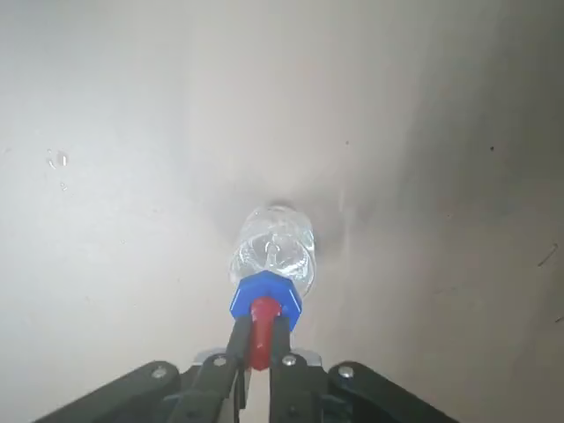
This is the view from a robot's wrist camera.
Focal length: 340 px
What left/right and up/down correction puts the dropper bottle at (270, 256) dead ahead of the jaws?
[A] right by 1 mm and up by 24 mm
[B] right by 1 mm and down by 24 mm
A
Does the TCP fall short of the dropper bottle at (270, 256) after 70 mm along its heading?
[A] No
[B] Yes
A
